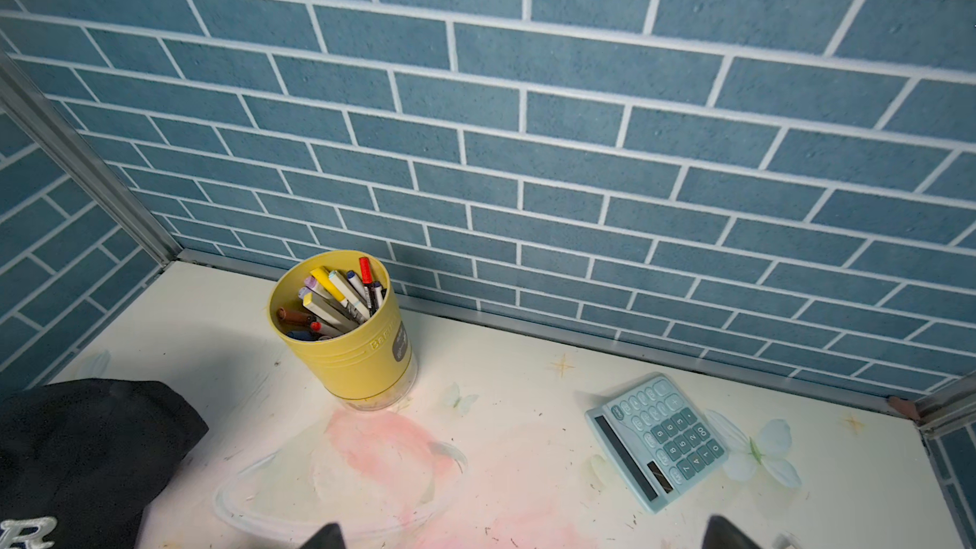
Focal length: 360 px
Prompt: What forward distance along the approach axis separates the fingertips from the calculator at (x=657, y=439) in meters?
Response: 0.271 metres

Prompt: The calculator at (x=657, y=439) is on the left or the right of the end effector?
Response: right

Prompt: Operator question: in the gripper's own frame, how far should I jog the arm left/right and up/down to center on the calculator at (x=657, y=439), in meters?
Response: 0.169 metres right, 0.218 metres down

